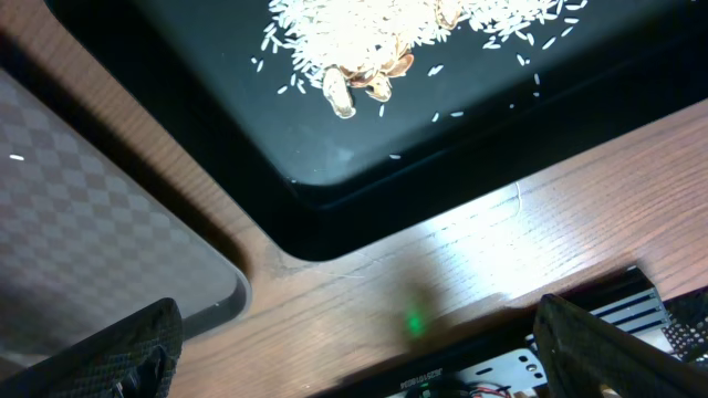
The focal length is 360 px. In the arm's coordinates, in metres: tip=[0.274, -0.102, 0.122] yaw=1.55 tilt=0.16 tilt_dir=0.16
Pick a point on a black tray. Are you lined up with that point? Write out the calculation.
Black tray: at (299, 161)
Spot straight below the gripper: (345, 131)
Offset right in the picture ~ -0.029 m
Offset up in the picture ~ -0.021 m
Picture right, in the arm's axes = (cos(yaw), sin(yaw)) = (cos(1.55), sin(1.55)) = (0.021, 1.000)
Picture up, in the arm's axes = (-sin(yaw), cos(yaw)) = (-1.000, 0.021)
Move = offset right * picture right + offset up * picture up = -0.029 * (0.021, 1.000) + (-0.021) * (-1.000, 0.021) = (0.020, -0.029) m
Target = tip + move = (0.274, -0.102) + (0.020, -0.029) = (0.294, -0.131) m
Distance to move = sqrt(0.020**2 + (-0.029)**2) = 0.035 m
Lined up (within 0.02 m)? 0.035 >= 0.02, so no
